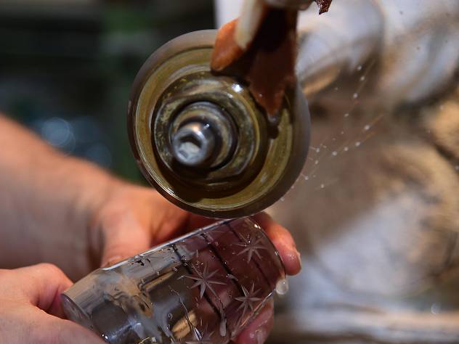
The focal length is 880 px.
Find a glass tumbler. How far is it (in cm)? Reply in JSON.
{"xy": [181, 293], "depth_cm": 45.3}
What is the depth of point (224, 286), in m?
0.465
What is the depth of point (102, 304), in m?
0.438
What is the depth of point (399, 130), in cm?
59.9
